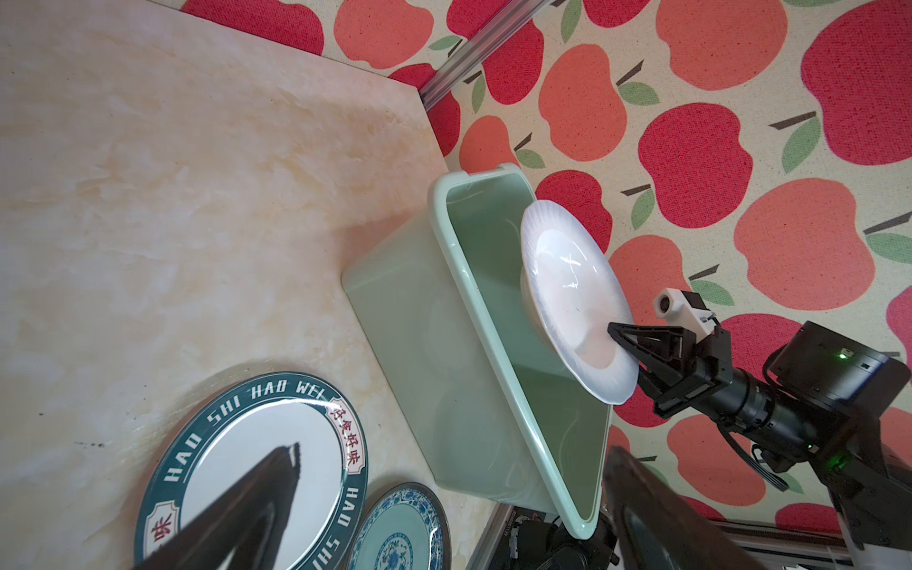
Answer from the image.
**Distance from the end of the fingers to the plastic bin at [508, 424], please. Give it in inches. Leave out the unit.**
9.4

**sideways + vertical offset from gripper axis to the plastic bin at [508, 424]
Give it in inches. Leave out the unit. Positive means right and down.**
(2.2, 6.7)

